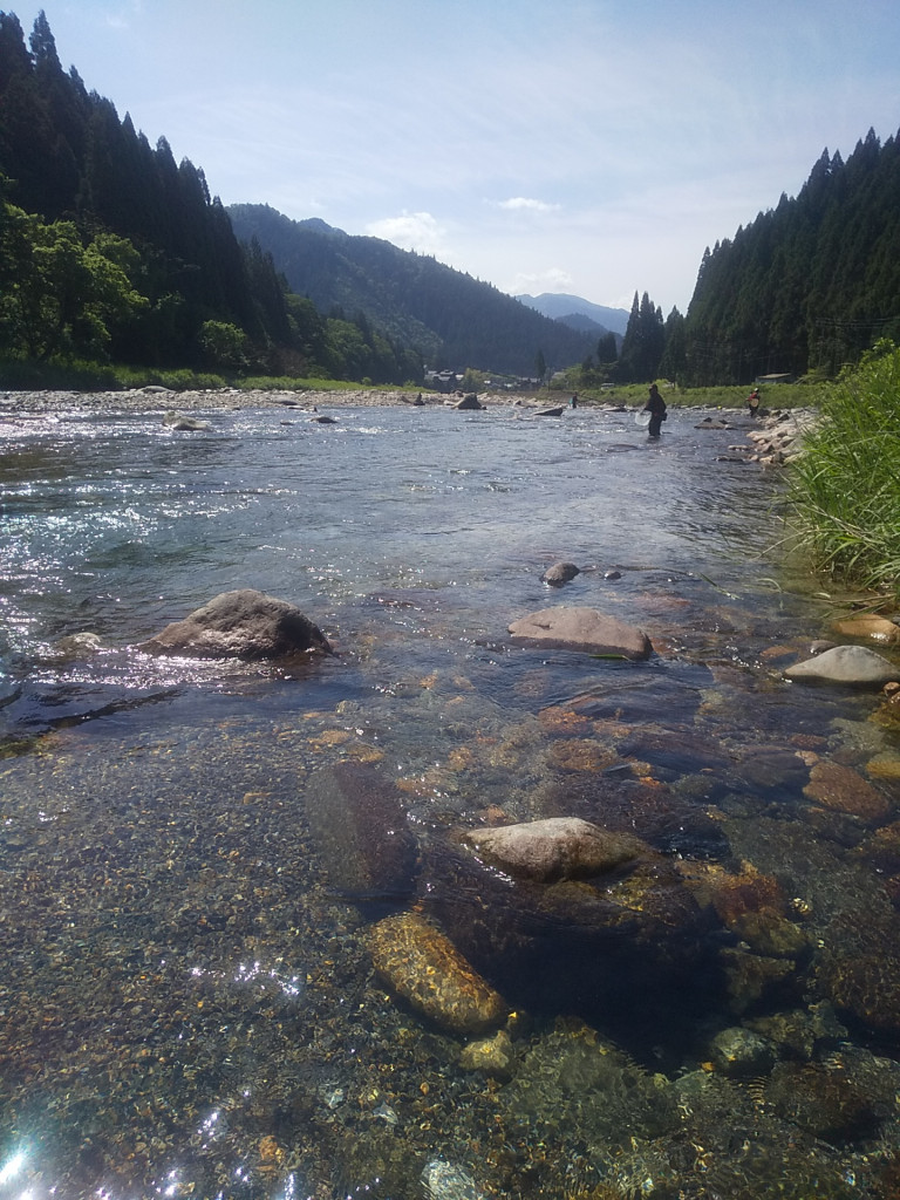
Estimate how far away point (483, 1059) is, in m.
2.117
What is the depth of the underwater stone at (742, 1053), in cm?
212.7
